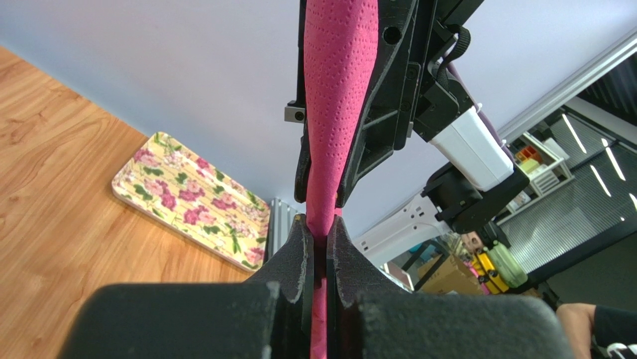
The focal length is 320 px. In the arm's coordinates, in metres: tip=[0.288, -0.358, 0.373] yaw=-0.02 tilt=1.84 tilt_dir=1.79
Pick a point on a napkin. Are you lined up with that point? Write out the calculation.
Napkin: at (336, 97)
Spot straight below the gripper: below the picture
Gap right in the picture ≈ -0.039 m
Gap up in the picture ≈ -0.024 m, after correcting for the viewing angle (in raw pixels, the point is above the landing spot)
Picture right, in the arm's axes = (cos(yaw), sin(yaw)) = (cos(-0.02), sin(-0.02)) = (1.000, -0.020)
Picture up, in the arm's axes = (-sin(yaw), cos(yaw)) = (0.020, 1.000)
Move = gap right × picture right + gap up × picture up = -0.039 × (1.000, -0.020) + (-0.024) × (0.020, 1.000) = (-0.039, -0.023) m
Goal = tip + move = (0.288, -0.358) + (-0.039, -0.023) = (0.249, -0.381) m
Length of the move = √((-0.039)² + (-0.023)²) = 0.045 m
Lined up (within 0.02 m)? 0.045 ≥ 0.02, so no
